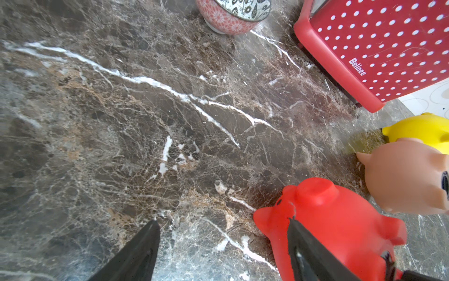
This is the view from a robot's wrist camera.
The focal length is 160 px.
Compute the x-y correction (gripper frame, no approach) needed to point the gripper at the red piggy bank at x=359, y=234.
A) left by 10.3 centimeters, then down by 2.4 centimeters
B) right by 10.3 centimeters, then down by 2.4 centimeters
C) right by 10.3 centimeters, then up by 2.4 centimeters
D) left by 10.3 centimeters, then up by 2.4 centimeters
B)
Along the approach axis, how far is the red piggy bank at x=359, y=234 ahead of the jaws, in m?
0.013 meters.
